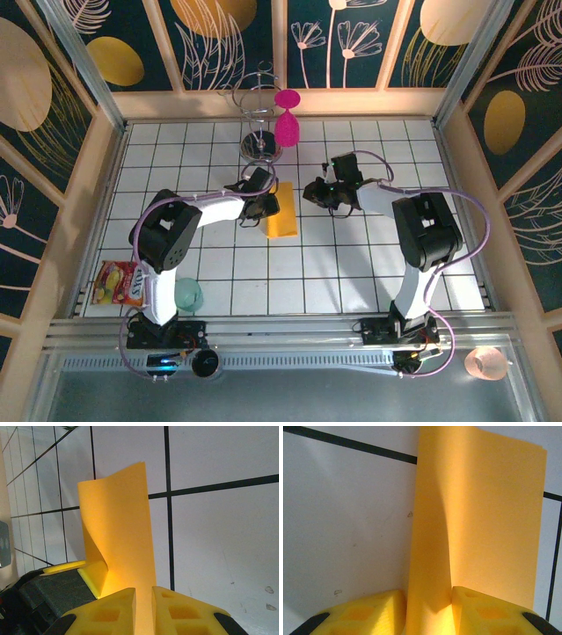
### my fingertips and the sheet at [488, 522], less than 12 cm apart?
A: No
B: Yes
B

